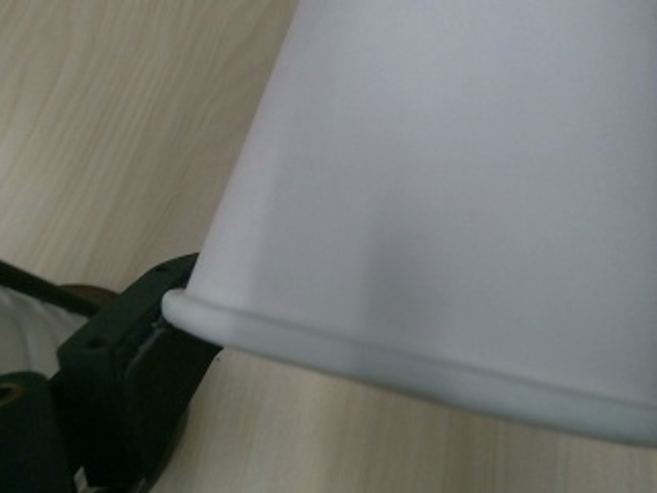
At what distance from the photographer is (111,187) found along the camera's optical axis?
0.795 feet

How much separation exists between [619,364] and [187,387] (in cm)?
6.4

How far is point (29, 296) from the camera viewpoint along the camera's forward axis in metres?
0.143

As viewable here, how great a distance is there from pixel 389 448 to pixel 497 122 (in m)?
0.168

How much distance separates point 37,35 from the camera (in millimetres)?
284

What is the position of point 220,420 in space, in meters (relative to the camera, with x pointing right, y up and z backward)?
(-0.047, -0.076, -0.198)

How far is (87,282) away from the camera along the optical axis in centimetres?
22.4

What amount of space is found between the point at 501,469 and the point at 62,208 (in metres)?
0.247

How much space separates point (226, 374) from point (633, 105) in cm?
18.6

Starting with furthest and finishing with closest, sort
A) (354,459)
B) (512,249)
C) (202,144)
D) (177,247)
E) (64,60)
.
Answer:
(64,60)
(202,144)
(177,247)
(354,459)
(512,249)

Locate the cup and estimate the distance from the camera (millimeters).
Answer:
(450, 185), 58 millimeters

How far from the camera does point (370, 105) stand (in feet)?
0.205

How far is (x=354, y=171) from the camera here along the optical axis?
0.198 feet

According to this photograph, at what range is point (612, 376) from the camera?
0.052m

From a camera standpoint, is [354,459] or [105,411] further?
[354,459]

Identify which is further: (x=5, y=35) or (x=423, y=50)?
(x=5, y=35)

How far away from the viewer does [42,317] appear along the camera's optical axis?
0.472ft

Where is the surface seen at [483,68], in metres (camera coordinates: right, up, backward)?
(0.022, 0.025, -0.062)
